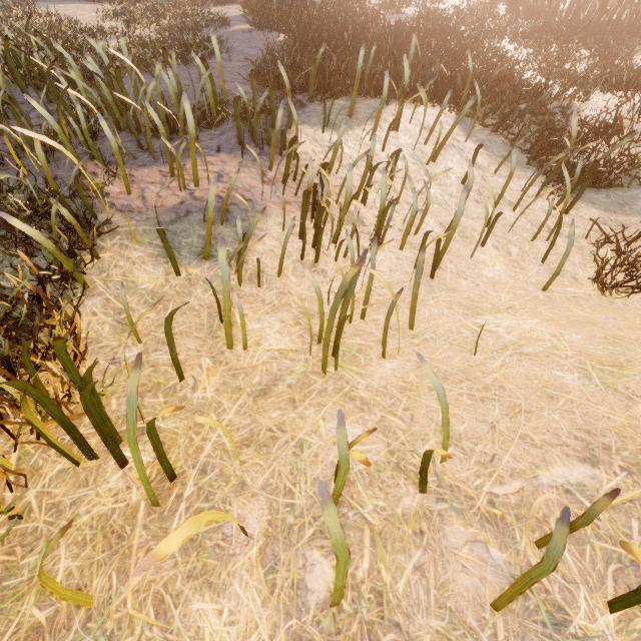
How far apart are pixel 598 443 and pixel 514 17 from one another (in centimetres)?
1540

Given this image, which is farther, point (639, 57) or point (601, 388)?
point (639, 57)

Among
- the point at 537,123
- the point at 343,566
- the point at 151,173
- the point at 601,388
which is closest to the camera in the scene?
the point at 343,566

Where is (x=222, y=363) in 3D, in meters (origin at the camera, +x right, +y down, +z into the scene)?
(-0.90, 0.39, 2.94)

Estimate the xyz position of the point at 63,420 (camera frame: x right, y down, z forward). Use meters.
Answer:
(-1.48, 0.58, 1.85)

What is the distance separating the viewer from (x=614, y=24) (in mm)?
11078

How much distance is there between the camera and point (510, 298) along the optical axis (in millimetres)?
3932

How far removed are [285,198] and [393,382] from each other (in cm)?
342

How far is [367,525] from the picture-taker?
1.81 meters

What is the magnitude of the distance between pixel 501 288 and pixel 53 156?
640 cm

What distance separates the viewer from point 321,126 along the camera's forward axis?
5957 millimetres

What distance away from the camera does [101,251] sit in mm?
3678

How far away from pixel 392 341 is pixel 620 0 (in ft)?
51.3

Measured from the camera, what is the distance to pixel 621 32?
10.5 metres

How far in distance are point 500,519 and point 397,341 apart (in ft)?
5.76

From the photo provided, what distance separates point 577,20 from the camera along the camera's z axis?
10961 millimetres

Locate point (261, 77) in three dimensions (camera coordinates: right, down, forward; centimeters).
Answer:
(-120, -497, 655)

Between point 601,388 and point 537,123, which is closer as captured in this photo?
point 601,388

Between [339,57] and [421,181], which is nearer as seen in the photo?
[421,181]

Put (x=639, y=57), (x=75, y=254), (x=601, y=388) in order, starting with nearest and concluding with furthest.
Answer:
(x=601, y=388) < (x=75, y=254) < (x=639, y=57)

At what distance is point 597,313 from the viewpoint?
144 inches

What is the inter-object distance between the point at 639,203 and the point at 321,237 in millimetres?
5693

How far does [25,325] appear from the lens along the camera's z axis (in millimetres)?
3035
